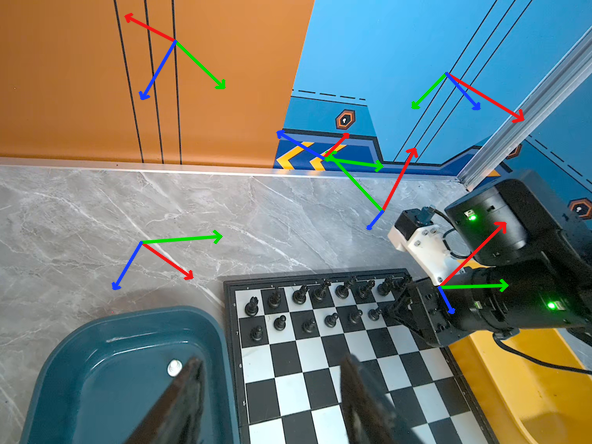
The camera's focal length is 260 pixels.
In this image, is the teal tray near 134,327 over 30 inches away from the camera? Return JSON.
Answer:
{"result": false}
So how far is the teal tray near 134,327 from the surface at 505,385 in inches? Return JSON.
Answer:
{"result_in": 20.3}
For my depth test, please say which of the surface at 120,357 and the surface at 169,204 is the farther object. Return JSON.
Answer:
{"result": "surface at 169,204"}
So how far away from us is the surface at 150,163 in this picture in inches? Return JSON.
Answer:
{"result_in": 18.9}
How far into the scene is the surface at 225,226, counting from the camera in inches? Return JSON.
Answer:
{"result_in": 17.5}
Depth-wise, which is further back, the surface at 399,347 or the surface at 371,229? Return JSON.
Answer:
{"result": "surface at 371,229"}
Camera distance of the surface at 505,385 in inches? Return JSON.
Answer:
{"result_in": 16.4}
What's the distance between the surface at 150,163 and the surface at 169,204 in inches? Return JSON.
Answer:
{"result_in": 4.2}
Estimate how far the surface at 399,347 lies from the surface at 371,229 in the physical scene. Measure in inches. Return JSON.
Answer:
{"result_in": 8.8}
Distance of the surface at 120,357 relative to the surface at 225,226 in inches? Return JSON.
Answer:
{"result_in": 8.9}
